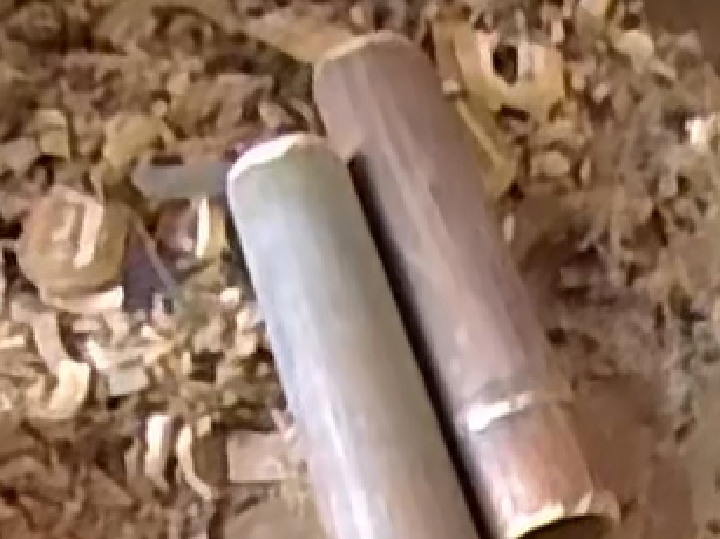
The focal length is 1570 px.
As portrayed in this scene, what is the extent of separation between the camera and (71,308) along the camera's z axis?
2.367 feet

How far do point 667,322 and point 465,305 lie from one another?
10.7cm

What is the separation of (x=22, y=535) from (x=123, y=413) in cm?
6.6

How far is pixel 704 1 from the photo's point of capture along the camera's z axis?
831 mm

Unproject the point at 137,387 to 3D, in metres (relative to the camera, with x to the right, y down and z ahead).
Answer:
(-0.095, 0.052, 0.697)

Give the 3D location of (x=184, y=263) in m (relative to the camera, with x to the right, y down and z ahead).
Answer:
(-0.079, -0.002, 0.739)

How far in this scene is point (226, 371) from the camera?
0.70m

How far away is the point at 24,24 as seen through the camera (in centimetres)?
86.4

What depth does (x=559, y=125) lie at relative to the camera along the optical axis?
77.6cm

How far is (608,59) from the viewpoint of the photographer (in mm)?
797

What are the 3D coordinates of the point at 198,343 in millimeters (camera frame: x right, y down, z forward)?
(-70, 33, 708)

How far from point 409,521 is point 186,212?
0.22 meters

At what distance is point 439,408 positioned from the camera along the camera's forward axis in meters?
0.64

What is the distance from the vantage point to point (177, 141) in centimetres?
77.5

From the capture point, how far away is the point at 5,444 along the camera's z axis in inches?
27.06
